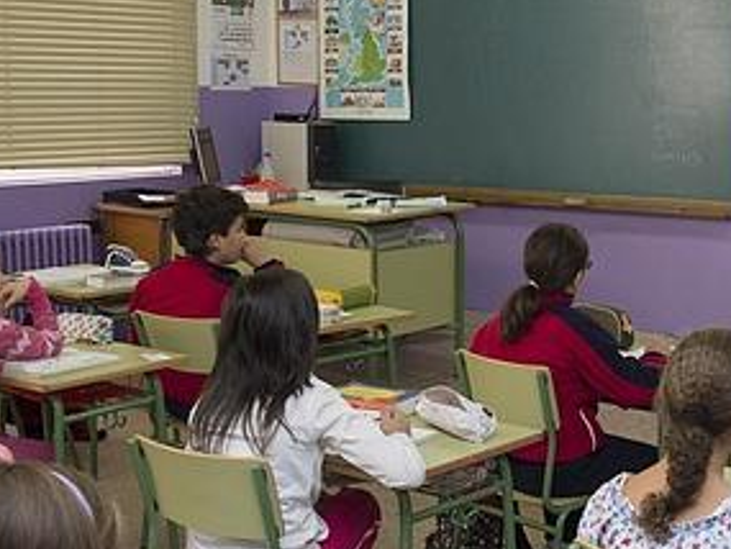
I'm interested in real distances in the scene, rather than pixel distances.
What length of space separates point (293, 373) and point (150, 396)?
59.8 inches

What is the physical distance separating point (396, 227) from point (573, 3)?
1.55 m

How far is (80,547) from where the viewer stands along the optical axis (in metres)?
1.38

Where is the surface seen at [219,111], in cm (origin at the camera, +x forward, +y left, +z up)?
(853, 84, 94)

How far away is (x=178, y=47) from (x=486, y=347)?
15.6 ft

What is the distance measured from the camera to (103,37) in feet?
25.9

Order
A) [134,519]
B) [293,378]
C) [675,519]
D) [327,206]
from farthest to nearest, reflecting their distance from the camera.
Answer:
[327,206] > [134,519] > [293,378] > [675,519]

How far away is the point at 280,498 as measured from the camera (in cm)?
297

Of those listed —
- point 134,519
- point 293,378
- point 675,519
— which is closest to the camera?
point 675,519

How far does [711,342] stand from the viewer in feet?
7.71

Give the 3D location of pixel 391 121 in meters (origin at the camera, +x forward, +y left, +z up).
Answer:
(8.39, -0.15, 0.87)

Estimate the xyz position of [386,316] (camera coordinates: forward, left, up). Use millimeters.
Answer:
(5091, -71, -147)

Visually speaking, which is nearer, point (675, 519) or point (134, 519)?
point (675, 519)

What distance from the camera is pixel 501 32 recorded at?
7867 mm

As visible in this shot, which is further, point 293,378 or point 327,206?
point 327,206

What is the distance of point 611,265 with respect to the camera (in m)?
7.72

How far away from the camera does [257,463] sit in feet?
9.11

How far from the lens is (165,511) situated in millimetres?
3030

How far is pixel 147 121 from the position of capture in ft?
26.8

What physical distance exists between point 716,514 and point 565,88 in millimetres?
5575

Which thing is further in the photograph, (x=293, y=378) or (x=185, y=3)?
(x=185, y=3)

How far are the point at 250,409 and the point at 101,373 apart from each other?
47.5 inches

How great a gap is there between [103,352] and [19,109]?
11.6ft
